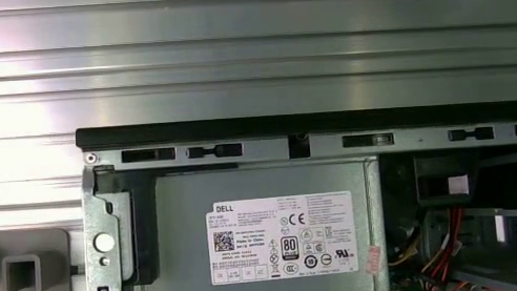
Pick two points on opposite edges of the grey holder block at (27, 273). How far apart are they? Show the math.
Real span ≈ 4.9 cm
Endpoints: (2, 275), (62, 271)
Span in the image = √((62 − 2)² + (275 − 271)²) = 60 px
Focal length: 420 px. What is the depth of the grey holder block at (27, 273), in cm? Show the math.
Distance = focal length × real span ÷ span in the image = 420 × 4.9 ÷ 60 = 34.3 cm
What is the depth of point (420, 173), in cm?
22.2
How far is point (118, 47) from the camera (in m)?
0.38
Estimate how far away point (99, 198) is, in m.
0.20
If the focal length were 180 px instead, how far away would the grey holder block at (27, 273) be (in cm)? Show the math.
Distance = focal length × real span ÷ span in the image = 180 × 4.9 ÷ 60 = 14.7 cm
